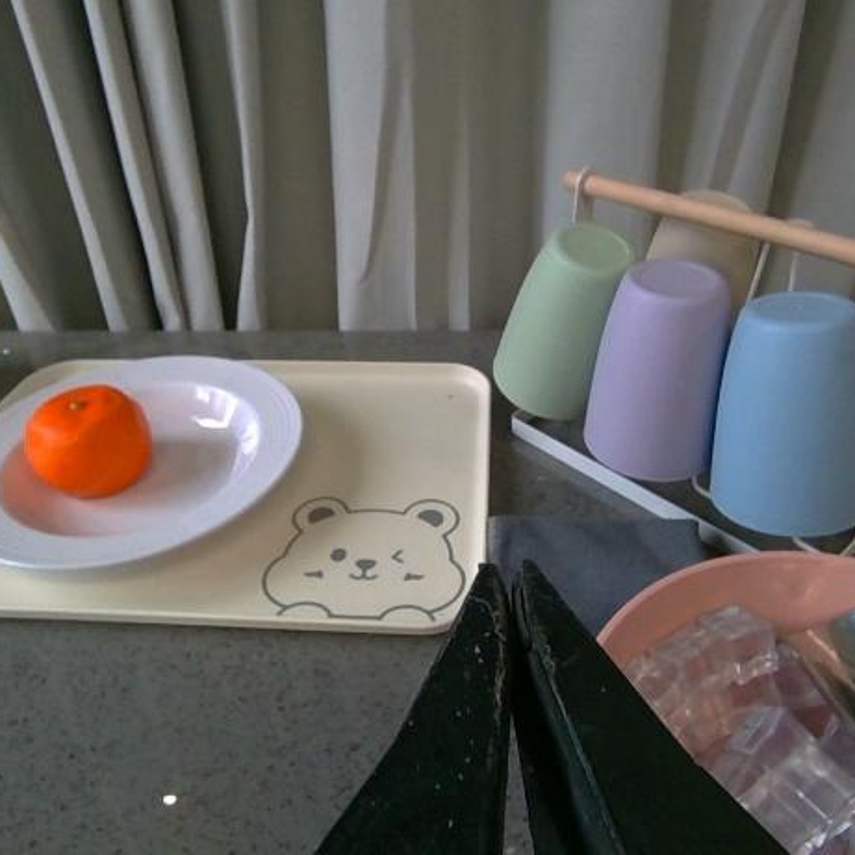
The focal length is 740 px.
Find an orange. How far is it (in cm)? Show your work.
Position in the image: (88, 438)
Edges: (63, 391), (113, 492)
Span in pixels = sqrt((113 - 63)^2 + (492 - 391)^2) = 113 px
True span ≈ 7.3 cm
Distance = focal length * true span / span in pixels = 740 * 7.3 / 113 = 47.8 cm
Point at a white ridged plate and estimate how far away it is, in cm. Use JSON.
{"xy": [223, 420], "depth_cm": 53.9}
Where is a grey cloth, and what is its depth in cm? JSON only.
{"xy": [599, 562], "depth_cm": 40.8}
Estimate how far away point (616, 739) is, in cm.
6.7
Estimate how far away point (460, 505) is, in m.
0.471
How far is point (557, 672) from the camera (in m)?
0.076
